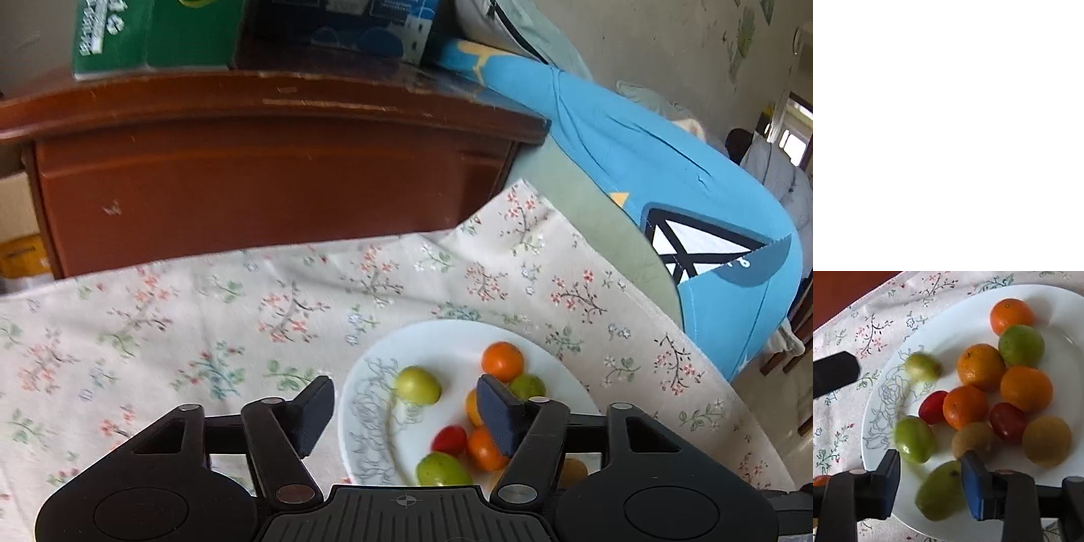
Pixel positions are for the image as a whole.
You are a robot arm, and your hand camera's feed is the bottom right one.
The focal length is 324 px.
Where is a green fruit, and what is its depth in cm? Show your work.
Position in the image: (922, 367)
Edges: (902, 367), (942, 367)
Apparent span = 942 - 902 = 40 px
True span ≈ 3.3 cm
Depth = focal length · true span / apparent span = 324 · 3.3 / 40 = 26.7 cm
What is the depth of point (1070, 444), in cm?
16.2
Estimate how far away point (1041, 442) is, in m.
0.164
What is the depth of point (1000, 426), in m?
0.188
